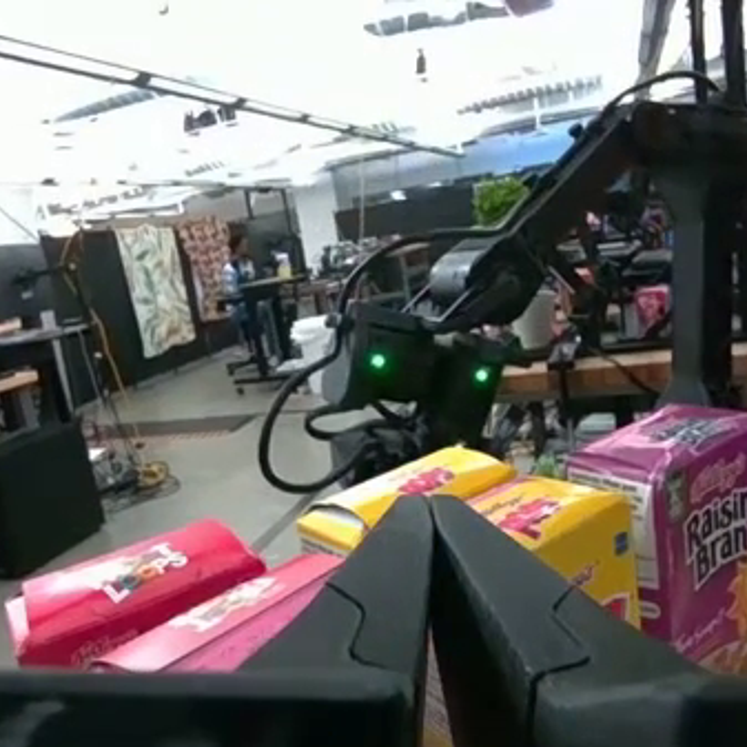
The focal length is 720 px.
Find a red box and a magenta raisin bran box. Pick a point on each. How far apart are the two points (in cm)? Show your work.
Red box: at (89, 606), depth ~ 20.4 cm
Magenta raisin bran box: at (686, 462), depth ~ 24.5 cm
Difference across the image ~ 19.2 cm
Depth difference = 24.5 - 20.4 = 4.1 cm
Straight-line distance = sqrt(difference across the image**2 + depth difference**2) = sqrt(19.2**2 + 4.1**2) = 19.6 cm
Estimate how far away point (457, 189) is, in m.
5.565
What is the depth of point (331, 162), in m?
5.635
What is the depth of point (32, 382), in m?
3.686
